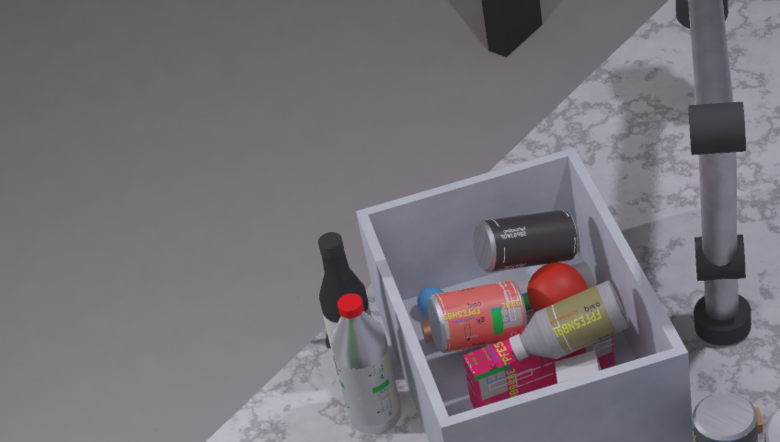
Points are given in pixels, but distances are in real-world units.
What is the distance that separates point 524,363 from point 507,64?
173.4cm

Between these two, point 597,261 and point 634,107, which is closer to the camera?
point 597,261

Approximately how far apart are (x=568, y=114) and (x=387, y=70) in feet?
4.195

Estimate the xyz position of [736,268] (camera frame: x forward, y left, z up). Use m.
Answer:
(2.316, -0.427, -0.058)

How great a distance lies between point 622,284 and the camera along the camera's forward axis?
2.358 meters

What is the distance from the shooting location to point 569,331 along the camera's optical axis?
2.260 m

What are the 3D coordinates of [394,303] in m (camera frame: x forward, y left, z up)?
(2.304, -0.005, -0.101)

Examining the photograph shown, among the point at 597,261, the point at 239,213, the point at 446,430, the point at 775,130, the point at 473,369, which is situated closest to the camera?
the point at 446,430

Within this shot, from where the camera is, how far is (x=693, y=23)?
2.280m

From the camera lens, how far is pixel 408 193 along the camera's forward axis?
372.0cm

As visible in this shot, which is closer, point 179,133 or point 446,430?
point 446,430

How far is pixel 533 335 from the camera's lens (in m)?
2.277

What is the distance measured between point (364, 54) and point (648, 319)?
1.910 metres

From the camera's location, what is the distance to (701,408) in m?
2.186

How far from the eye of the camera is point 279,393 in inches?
96.67

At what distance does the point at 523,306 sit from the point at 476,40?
70.65 inches

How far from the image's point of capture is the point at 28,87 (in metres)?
4.174
